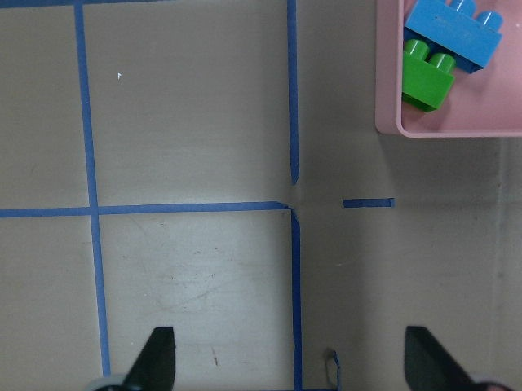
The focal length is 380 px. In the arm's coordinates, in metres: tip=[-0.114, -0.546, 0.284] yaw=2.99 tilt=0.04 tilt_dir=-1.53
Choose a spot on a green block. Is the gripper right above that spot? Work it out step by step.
Green block: pixel (428, 75)
Spot straight below the gripper: (277, 228)
Offset right in the picture: about 0.159 m
Offset up in the picture: about 0.164 m
Picture right, in the arm's axes = (cos(yaw), sin(yaw)) = (cos(2.99), sin(2.99)) = (-0.989, 0.151)
Picture up, in the arm's axes = (-sin(yaw), cos(yaw)) = (-0.151, -0.989)
Move = offset right * picture right + offset up * picture up = 0.159 * (-0.989, 0.151) + 0.164 * (-0.151, -0.989) = (-0.182, -0.138) m
Target = tip + move = (-0.114, -0.546) + (-0.182, -0.138) = (-0.296, -0.684) m
Length of the move = sqrt((-0.182)^2 + (-0.138)^2) = 0.228 m
Lined up (within 0.02 m)? 0.228 >= 0.02, so no
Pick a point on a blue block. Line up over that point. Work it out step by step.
Blue block: pixel (453, 29)
Spot straight below the gripper: (277, 228)
Offset right in the picture: about 0.185 m
Offset up in the picture: about 0.209 m
Picture right, in the arm's axes = (cos(yaw), sin(yaw)) = (cos(2.99), sin(2.99)) = (-0.989, 0.151)
Picture up, in the arm's axes = (-sin(yaw), cos(yaw)) = (-0.151, -0.989)
Move = offset right * picture right + offset up * picture up = 0.185 * (-0.989, 0.151) + 0.209 * (-0.151, -0.989) = (-0.215, -0.179) m
Target = tip + move = (-0.114, -0.546) + (-0.215, -0.179) = (-0.329, -0.725) m
Length of the move = sqrt((-0.215)^2 + (-0.179)^2) = 0.280 m
Already lined up (within 0.02 m)? 0.280 >= 0.02, so no
